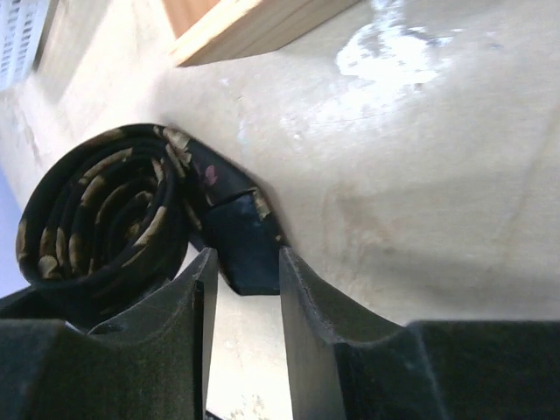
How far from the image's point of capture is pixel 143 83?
0.750 feet

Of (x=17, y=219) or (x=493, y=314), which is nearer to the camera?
(x=493, y=314)

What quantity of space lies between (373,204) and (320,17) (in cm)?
6.9

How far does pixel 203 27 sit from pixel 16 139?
52.4 cm

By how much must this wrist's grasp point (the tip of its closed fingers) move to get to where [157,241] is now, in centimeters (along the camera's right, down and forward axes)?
(-4.7, -0.2, 3.4)

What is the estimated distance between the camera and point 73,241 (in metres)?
0.19

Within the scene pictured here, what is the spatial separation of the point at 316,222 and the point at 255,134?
0.05 metres

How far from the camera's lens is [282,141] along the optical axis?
169 millimetres

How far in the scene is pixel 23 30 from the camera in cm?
26.4

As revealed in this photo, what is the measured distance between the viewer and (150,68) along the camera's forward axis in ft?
0.71

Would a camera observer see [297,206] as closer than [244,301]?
Yes

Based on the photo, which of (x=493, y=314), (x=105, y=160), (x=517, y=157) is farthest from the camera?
(x=105, y=160)

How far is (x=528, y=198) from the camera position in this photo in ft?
0.37

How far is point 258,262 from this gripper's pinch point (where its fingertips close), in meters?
0.05

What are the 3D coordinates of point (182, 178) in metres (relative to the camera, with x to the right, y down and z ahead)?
(-0.055, -0.017, 0.209)

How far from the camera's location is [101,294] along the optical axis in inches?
6.49

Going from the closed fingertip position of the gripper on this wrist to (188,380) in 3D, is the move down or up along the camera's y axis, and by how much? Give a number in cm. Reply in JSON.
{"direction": "down", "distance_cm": 2.3}

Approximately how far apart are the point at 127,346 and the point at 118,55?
0.24 meters

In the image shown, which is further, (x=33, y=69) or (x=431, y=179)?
(x=33, y=69)

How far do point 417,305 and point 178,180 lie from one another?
0.13 metres

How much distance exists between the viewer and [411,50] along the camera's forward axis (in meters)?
0.12

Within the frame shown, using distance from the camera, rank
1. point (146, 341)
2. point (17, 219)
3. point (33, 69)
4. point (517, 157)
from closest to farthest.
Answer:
point (146, 341) < point (517, 157) < point (33, 69) < point (17, 219)

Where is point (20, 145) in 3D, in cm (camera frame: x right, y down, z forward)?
(-35.7, -8.9, 49.4)

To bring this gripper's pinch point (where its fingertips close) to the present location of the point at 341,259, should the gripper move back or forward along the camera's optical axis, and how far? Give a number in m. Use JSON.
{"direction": "forward", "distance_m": 0.021}

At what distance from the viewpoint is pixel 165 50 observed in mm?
201

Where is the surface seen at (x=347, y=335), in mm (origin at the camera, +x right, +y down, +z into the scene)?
(12, 22, 66)

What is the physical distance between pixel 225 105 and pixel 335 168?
0.07 metres
